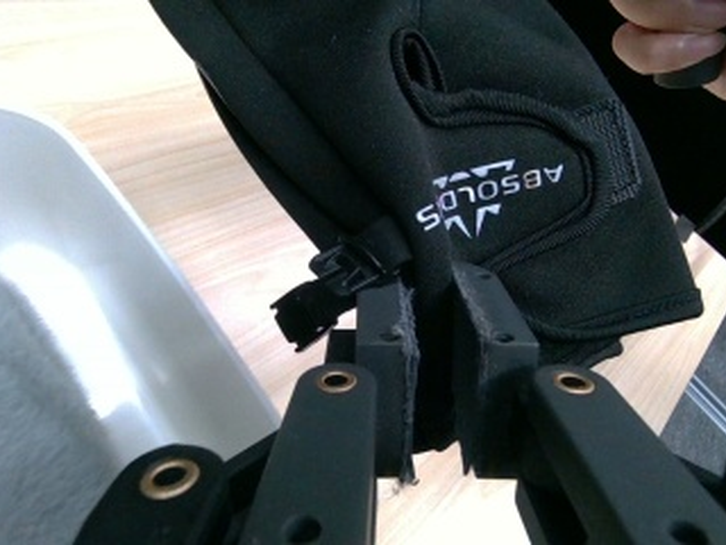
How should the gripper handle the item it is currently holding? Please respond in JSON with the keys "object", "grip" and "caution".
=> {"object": "black fabric glove", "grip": "Pinch the fabric firmly between both jaws.", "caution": "Lift slowly so that the soft material does not slip or snag on the gripper."}
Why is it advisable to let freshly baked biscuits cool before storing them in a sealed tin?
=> Trapped steam would otherwise make the biscuits soft and soggy.
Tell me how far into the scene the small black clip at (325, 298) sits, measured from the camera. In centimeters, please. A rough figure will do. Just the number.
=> 9
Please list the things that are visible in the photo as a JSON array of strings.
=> ["black glove with white lettering", "black plastic buckle", "black gripper jaws", "light wooden surface", "pale, shiny container", "part of a person's hand"]
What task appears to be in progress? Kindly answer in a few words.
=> Picking up a glove.
